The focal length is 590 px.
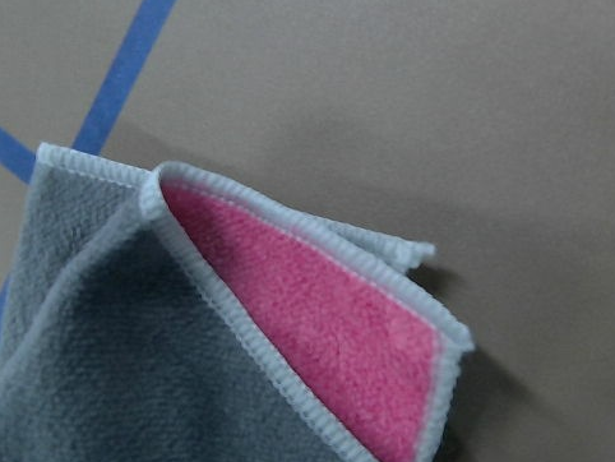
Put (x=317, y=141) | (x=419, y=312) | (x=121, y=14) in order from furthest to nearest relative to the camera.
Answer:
(x=121, y=14), (x=317, y=141), (x=419, y=312)

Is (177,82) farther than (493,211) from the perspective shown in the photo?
Yes

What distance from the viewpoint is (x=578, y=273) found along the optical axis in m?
0.134

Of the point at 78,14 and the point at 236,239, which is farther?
the point at 78,14

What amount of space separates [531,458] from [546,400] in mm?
15

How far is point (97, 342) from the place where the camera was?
0.483 ft

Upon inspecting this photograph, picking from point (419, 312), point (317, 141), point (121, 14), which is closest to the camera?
point (419, 312)

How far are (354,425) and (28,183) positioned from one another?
5.09 inches

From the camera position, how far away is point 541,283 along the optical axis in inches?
5.39

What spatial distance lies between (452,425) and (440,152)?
68 millimetres

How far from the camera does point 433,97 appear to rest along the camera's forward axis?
0.475 feet

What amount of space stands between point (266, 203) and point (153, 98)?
0.054m

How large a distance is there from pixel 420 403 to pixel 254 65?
0.098 meters

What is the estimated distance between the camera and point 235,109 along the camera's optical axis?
0.165 meters

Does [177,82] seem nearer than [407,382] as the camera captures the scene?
No

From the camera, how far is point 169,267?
151mm

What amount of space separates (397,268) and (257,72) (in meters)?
0.067

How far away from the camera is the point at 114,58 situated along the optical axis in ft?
0.587

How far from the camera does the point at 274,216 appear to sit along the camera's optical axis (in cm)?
14.6

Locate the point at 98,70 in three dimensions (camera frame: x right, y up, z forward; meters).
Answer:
(-0.063, 0.049, 0.181)

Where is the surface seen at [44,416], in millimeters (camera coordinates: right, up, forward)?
(-66, -46, 148)

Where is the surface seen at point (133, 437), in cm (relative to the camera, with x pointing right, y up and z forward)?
(-4.4, -5.2, 14.9)

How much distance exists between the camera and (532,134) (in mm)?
137
